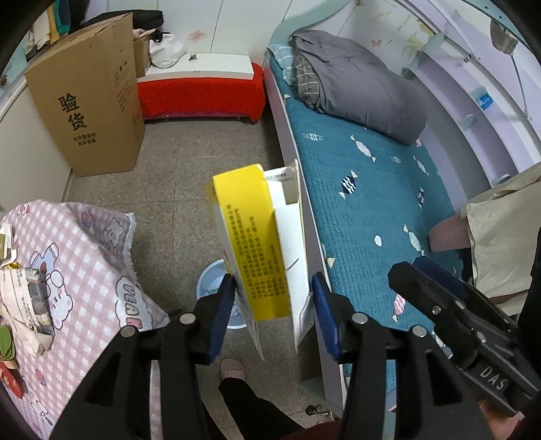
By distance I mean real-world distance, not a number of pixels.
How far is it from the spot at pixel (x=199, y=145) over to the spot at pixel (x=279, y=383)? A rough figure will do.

Roughly 136 centimetres.

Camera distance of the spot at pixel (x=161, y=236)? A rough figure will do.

Close to 89 centimetres.

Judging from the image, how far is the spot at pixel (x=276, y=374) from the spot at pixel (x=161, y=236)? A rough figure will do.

Roughly 85 centimetres in a straight line.

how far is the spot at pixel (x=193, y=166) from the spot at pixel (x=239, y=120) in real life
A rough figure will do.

I get 49 centimetres.

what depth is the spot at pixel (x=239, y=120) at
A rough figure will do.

Depth: 128 centimetres.

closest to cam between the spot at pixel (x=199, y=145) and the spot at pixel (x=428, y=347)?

Pretty sure it's the spot at pixel (x=428, y=347).

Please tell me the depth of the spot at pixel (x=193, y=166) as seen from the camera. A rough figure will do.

107 centimetres from the camera.

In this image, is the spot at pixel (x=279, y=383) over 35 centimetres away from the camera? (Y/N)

Y

